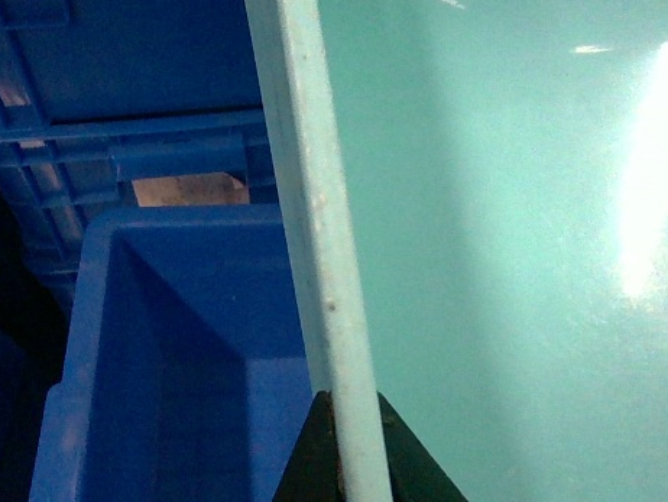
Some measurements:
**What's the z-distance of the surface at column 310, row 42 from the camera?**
68 millimeters

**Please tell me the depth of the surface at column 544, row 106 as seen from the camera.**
179 millimeters

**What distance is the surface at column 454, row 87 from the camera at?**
175 millimeters

